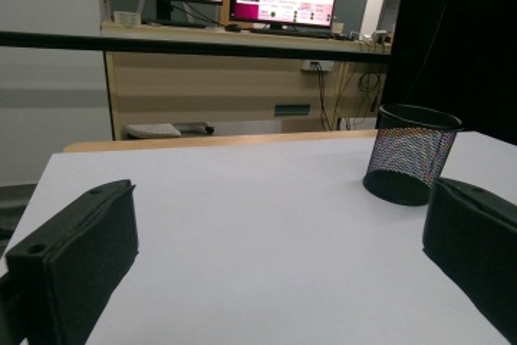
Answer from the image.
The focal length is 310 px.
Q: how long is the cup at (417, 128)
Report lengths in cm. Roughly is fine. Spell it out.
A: twelve centimetres
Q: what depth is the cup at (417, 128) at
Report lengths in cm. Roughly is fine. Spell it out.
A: thirty-two centimetres
